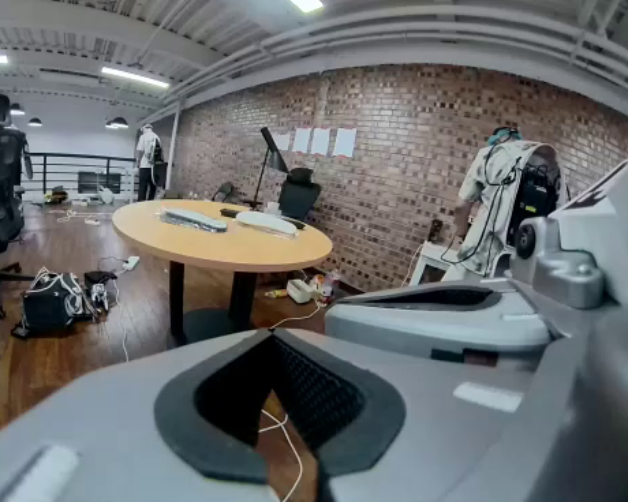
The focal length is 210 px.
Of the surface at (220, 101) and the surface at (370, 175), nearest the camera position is the surface at (370, 175).
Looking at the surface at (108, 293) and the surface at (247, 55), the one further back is the surface at (247, 55).
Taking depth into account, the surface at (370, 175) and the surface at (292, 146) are 107 cm apart.
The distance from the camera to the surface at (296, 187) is 205 cm.
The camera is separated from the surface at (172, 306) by 96 cm.
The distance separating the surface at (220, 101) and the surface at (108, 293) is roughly 376 cm.
